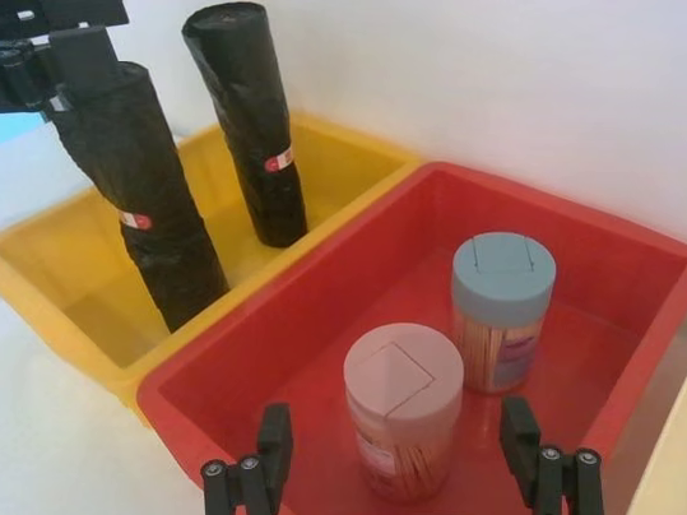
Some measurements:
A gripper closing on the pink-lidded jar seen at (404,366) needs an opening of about 1.7 inches.
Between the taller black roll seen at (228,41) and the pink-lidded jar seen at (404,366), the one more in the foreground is the pink-lidded jar.
